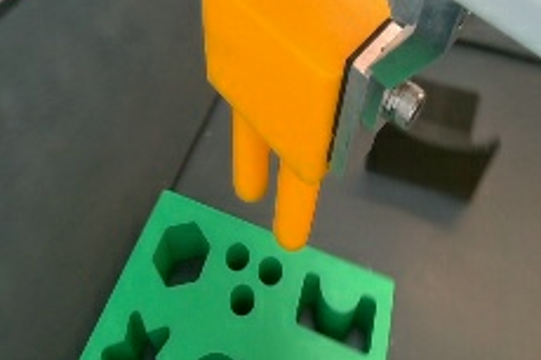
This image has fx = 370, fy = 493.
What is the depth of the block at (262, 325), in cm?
30.8
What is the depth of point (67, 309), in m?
0.334
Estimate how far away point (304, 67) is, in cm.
12.0
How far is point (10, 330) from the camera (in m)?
0.302
